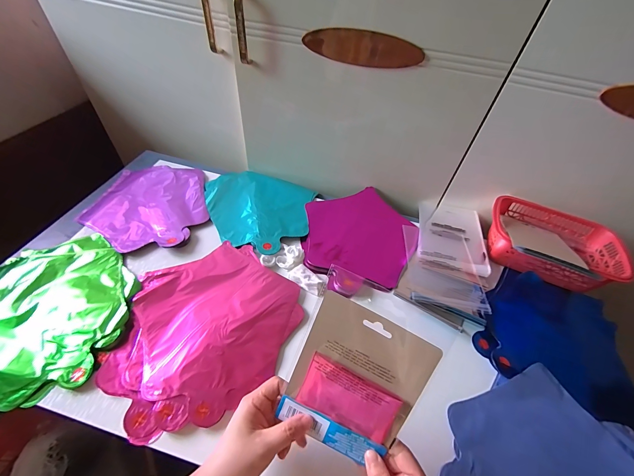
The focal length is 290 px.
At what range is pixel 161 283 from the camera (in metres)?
0.463

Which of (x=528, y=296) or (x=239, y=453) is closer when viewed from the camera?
(x=239, y=453)

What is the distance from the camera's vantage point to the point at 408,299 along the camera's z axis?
1.534ft

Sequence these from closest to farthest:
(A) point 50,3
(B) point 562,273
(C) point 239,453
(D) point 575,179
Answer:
1. (C) point 239,453
2. (B) point 562,273
3. (D) point 575,179
4. (A) point 50,3

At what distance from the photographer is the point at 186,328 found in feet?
1.369

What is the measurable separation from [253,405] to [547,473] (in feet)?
1.181

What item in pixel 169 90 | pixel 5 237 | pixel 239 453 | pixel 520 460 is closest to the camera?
pixel 239 453

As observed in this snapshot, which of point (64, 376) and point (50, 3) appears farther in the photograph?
point (50, 3)

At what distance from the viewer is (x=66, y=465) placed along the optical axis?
683 millimetres

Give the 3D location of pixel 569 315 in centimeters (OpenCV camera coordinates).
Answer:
(44.7, 13.7, 50.6)

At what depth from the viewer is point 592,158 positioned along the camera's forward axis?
1.900 ft

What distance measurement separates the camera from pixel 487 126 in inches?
23.58

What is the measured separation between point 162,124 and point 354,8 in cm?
84.4

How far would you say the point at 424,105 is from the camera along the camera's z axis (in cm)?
67.1

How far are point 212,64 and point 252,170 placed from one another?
0.705 m

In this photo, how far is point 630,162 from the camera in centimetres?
55.0

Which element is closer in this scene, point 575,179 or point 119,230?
point 119,230

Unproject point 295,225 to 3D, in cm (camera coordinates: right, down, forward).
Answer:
(-4.2, -2.4, 56.3)

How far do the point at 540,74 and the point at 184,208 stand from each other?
724mm

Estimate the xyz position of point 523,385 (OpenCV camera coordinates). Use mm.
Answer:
(284, 203, 393)

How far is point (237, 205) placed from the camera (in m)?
0.596

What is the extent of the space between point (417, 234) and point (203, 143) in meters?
1.024

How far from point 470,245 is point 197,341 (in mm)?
515
